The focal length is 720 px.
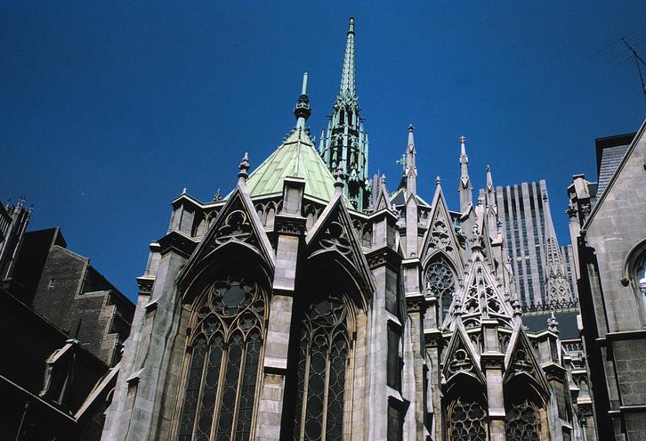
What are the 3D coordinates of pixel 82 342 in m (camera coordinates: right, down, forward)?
(-12.12, 6.14, 36.25)

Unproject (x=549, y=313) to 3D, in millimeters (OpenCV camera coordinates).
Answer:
(16055, 6559, 50934)

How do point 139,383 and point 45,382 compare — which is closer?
point 139,383

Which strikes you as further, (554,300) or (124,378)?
(554,300)

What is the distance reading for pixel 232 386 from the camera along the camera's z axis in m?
18.2

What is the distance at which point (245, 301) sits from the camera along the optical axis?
1940 cm

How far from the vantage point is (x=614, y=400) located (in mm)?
18450

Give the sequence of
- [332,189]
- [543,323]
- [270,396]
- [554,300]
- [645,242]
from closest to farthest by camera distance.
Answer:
[270,396] < [645,242] < [332,189] < [543,323] < [554,300]

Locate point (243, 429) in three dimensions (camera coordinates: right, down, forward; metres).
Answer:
(-1.93, 5.05, 17.42)

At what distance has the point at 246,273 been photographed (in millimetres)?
19786

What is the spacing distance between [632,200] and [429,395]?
333 inches

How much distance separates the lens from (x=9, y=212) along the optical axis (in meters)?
39.7

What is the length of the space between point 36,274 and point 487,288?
24607 mm

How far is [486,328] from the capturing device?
1076 inches

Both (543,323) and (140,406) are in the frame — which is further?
(543,323)

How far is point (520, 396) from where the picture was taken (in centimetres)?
2691

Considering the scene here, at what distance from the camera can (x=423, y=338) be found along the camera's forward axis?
22327 mm

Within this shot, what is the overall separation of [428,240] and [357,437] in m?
24.6

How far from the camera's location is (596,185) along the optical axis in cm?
2596

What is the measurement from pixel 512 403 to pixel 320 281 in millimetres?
11251

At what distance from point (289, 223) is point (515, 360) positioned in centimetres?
1247

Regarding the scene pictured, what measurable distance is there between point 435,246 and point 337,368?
76.9 ft

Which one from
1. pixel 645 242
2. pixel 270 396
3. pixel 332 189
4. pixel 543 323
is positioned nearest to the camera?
pixel 270 396
